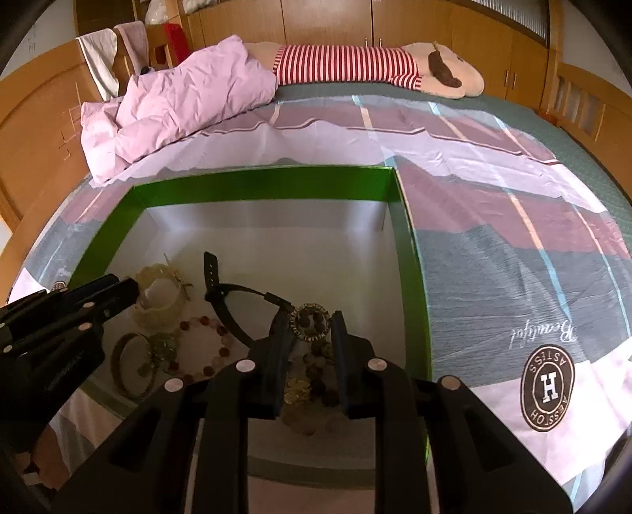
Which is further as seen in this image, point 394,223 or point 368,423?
point 394,223

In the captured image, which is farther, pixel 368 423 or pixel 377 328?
pixel 377 328

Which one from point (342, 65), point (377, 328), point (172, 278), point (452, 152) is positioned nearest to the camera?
point (377, 328)

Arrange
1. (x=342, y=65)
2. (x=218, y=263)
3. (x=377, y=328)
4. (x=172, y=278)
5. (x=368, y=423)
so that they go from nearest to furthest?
(x=368, y=423), (x=377, y=328), (x=172, y=278), (x=218, y=263), (x=342, y=65)

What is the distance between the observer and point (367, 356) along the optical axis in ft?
0.277

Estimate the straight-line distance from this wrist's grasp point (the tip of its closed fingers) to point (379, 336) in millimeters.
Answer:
64

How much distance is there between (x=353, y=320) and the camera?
0.582 feet

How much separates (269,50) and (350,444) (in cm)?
104.2

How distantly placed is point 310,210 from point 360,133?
25.4 centimetres

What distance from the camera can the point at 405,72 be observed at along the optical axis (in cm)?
62.1

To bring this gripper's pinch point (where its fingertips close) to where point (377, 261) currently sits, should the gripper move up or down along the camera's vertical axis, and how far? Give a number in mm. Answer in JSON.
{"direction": "up", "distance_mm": 33}

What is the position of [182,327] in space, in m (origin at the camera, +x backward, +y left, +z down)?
(-0.180, 0.110, 0.059)

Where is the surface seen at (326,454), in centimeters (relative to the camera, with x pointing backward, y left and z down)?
(-11.8, -0.9, 12.6)

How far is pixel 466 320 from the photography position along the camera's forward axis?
0.165 meters

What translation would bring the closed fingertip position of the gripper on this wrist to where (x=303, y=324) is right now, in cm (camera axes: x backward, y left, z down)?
(0.4, 0.6, -0.1)

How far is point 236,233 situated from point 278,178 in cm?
8.0

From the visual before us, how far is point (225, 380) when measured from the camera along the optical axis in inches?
2.62

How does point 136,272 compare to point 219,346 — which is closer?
point 219,346

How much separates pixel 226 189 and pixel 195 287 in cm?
9.5

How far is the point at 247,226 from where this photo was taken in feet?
0.789

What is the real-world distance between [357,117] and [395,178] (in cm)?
35.0

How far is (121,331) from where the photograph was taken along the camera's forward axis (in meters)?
0.176

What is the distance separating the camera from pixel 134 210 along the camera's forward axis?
21.8 cm

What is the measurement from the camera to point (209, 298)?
18.3 cm

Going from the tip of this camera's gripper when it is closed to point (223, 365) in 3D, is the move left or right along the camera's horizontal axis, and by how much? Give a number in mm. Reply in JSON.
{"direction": "left", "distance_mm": 67}

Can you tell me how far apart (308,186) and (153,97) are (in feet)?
1.780

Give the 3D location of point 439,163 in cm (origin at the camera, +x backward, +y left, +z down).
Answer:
(-30.9, -19.1, -14.1)
